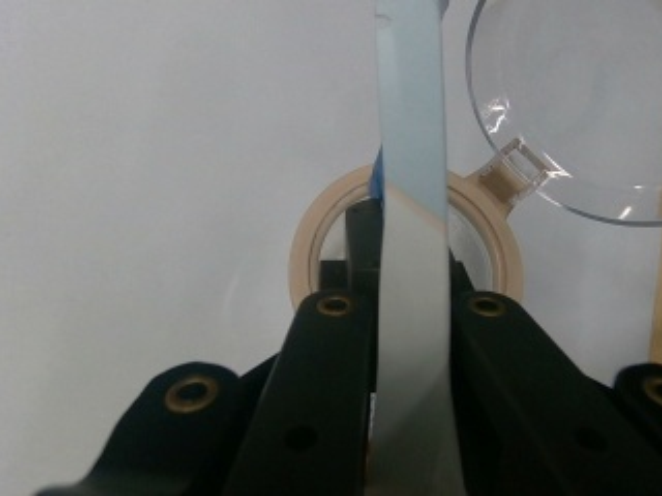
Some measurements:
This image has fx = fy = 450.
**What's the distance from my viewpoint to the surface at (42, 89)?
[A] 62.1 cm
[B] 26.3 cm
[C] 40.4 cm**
[B] 26.3 cm

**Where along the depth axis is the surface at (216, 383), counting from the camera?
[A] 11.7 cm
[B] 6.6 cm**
[B] 6.6 cm

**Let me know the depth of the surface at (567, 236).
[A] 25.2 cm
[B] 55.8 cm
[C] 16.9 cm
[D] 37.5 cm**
[A] 25.2 cm

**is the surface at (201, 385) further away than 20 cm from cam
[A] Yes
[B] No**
[B] No

